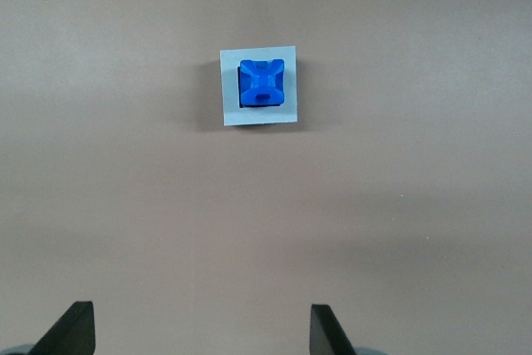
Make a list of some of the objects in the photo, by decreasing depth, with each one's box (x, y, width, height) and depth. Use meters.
1. light blue square block: [220, 46, 78, 80], 0.446 m
2. blue plastic block: [239, 59, 45, 48], 0.393 m

